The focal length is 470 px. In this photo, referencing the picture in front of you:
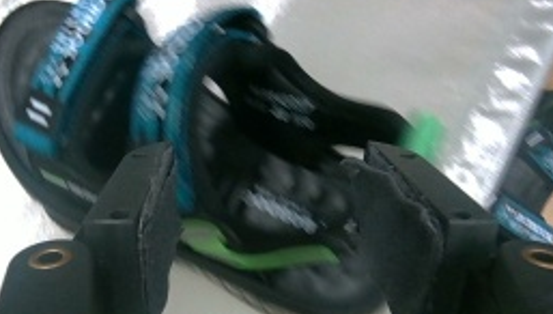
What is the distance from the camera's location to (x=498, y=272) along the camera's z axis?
0.075m

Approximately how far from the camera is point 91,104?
15.8 centimetres

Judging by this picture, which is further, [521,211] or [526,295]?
[521,211]

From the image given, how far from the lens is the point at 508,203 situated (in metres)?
0.357

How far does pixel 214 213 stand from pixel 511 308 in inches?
3.70

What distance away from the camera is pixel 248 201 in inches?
7.03

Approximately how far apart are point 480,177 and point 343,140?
85 mm

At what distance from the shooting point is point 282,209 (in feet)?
0.586

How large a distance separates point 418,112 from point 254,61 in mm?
103

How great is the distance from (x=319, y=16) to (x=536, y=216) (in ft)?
0.766

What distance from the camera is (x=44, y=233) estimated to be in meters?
0.198

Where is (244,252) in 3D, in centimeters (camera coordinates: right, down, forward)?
(-1.1, 3.2, 15.3)

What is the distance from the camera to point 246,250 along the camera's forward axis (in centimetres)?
15.2

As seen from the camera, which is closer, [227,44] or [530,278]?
[530,278]

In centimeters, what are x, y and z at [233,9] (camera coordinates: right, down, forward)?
(-1.4, -4.7, 15.2)

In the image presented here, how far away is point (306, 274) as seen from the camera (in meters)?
0.169

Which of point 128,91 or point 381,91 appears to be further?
point 381,91

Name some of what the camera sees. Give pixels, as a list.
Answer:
- sandal [211,201]
